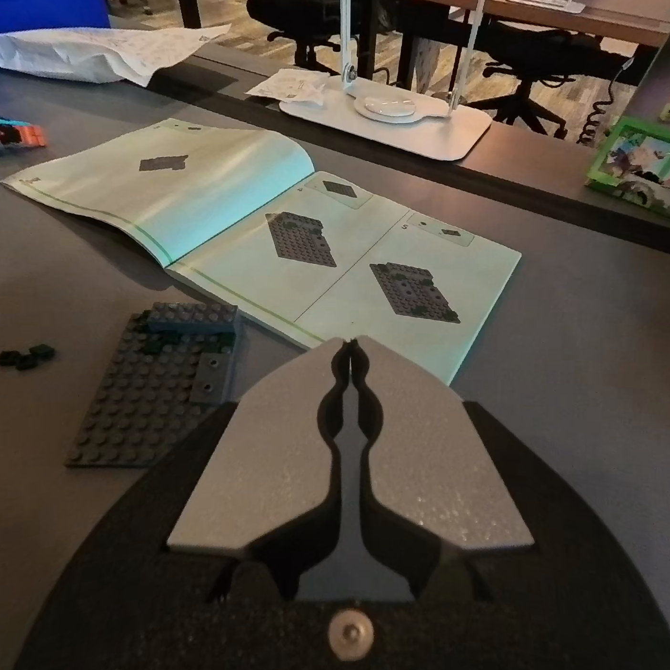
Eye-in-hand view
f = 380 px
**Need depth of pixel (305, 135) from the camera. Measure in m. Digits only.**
0.433

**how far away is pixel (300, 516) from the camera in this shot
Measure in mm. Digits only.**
66

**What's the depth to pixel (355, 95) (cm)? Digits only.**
49.9

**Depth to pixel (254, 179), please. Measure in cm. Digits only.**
32.7

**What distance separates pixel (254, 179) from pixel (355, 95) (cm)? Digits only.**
25.8

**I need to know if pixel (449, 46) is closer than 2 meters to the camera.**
no

